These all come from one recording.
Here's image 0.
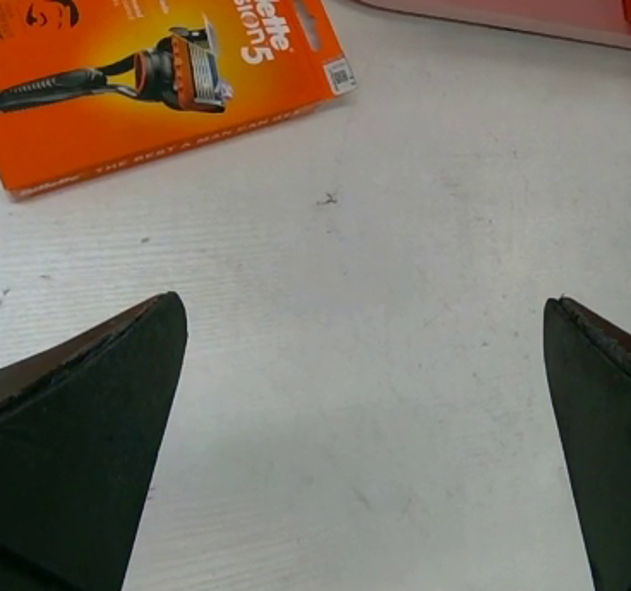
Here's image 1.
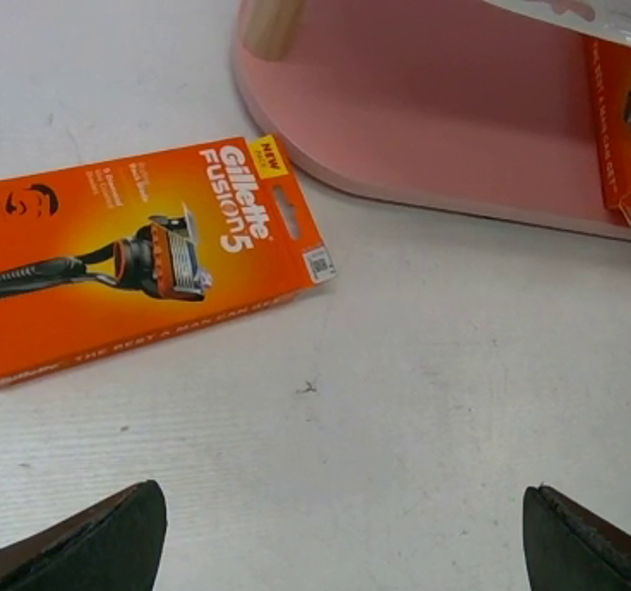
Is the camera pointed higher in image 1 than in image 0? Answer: Yes.
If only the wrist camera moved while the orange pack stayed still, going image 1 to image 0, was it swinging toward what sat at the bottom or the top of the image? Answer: The bottom.
